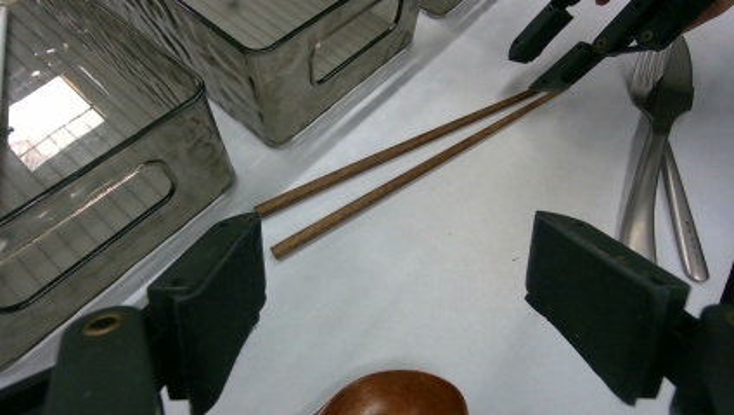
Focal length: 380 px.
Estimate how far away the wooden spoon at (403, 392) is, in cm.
17.2
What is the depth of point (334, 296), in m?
0.20
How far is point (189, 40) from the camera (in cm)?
20.9
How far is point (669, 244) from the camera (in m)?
0.23
